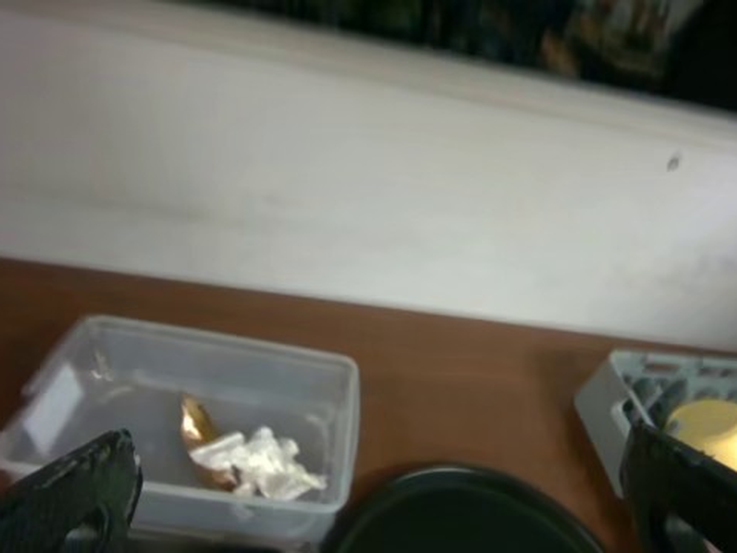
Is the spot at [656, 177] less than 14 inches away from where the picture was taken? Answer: no
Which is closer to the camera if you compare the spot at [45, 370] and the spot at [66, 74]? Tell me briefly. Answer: Closer: the spot at [45, 370]
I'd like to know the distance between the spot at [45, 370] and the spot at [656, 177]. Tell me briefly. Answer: Best guess: 31.3 inches.
